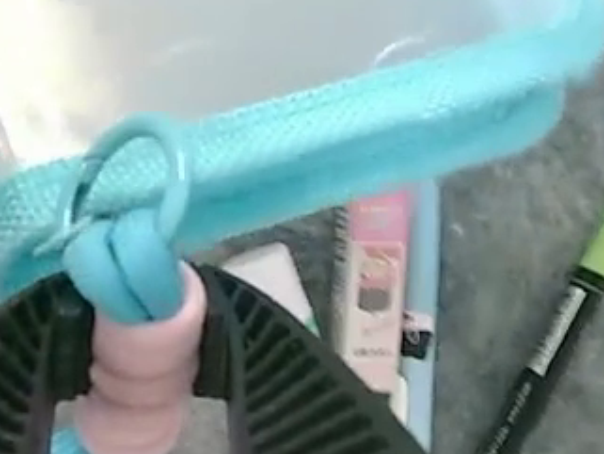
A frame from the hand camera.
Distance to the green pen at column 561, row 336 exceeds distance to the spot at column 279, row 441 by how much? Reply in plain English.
Estimated 17.2 cm.
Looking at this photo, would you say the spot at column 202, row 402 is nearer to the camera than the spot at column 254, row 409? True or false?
False.
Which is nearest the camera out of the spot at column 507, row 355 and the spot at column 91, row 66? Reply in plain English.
The spot at column 91, row 66, I think.
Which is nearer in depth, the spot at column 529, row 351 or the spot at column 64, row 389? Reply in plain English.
The spot at column 64, row 389.
